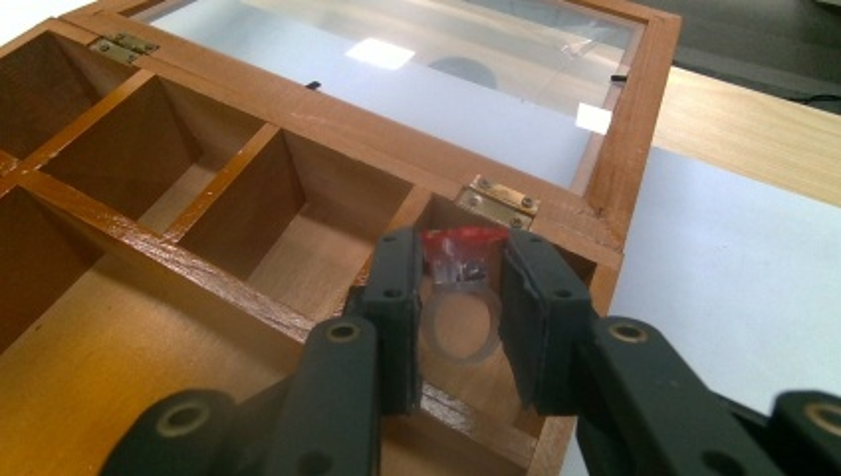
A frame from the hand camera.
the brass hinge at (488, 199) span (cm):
2.5
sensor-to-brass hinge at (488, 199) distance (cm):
14.7
